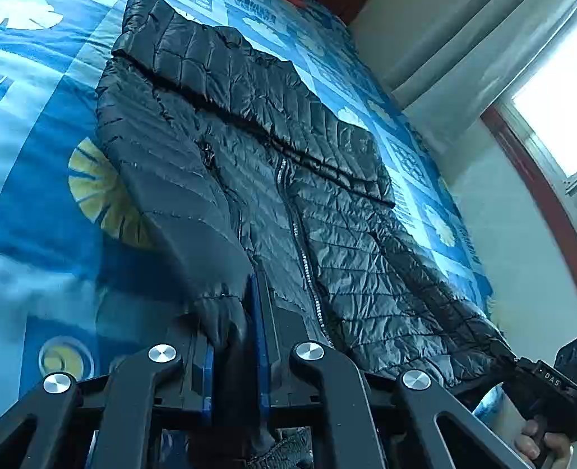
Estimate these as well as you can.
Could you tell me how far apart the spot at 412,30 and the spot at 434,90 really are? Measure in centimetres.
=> 55.0
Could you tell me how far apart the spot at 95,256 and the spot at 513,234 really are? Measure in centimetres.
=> 103.7
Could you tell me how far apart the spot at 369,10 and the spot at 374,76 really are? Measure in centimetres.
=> 62.0
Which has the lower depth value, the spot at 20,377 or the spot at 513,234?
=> spot at 20,377
